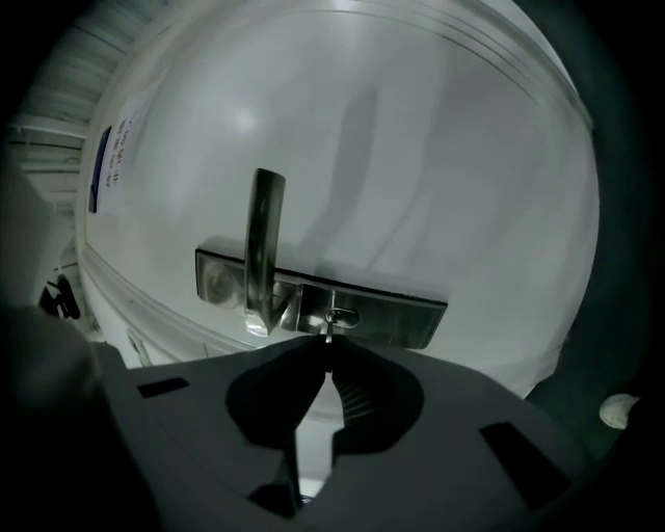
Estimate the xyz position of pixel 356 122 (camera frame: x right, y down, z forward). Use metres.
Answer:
(0.026, -0.153, 0.137)

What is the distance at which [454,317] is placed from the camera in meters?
0.169

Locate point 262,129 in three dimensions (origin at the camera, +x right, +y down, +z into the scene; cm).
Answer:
(-8.3, -15.6, 14.3)

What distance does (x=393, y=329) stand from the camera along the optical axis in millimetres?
171

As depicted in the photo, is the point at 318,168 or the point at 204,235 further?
the point at 204,235

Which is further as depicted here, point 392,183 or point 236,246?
point 236,246

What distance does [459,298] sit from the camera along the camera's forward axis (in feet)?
0.537

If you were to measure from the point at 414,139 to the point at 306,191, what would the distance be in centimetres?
13.2

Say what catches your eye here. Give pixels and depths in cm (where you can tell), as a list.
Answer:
- thin metal key (328, 334)
- oval keyhole (342, 316): 17.0 cm
- straight lever handle (263, 244): 10.1 cm

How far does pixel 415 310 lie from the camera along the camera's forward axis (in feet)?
0.537

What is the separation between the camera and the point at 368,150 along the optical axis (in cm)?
14.3

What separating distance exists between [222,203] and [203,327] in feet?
0.653

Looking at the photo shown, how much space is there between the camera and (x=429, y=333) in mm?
172

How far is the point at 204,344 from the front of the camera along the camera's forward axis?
201 millimetres

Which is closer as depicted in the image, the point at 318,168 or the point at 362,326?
the point at 318,168

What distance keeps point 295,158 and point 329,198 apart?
2.37 inches

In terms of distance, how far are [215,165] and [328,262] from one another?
0.190 metres

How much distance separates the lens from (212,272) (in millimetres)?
172
